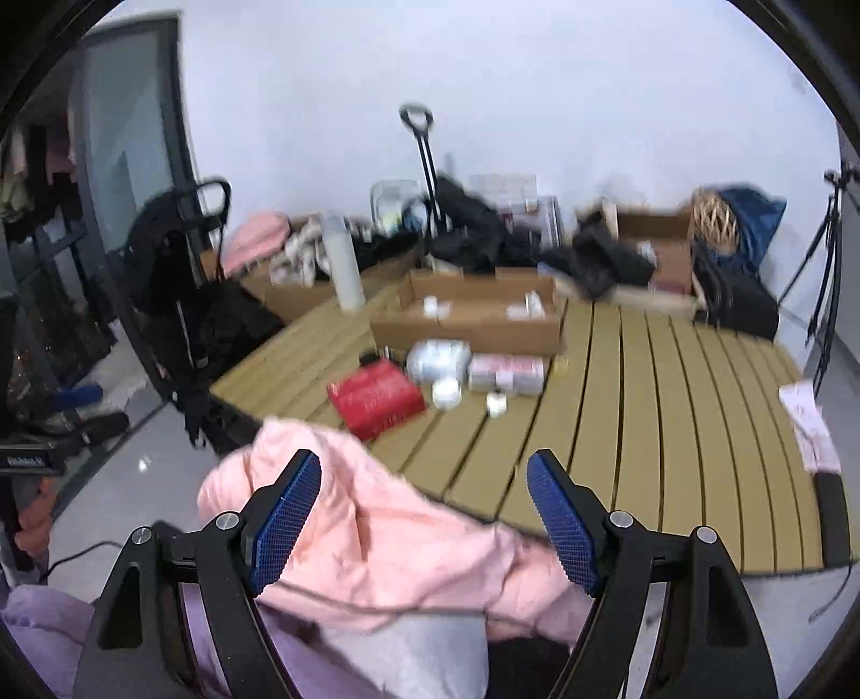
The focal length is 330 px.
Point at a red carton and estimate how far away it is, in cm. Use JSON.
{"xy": [374, 399], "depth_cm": 43.0}
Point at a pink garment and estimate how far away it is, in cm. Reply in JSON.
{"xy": [374, 544], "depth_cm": 27.1}
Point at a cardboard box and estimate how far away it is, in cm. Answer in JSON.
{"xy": [479, 321], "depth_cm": 49.8}
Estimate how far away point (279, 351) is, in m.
0.659
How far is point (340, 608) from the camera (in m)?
0.197
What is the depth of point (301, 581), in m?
0.206
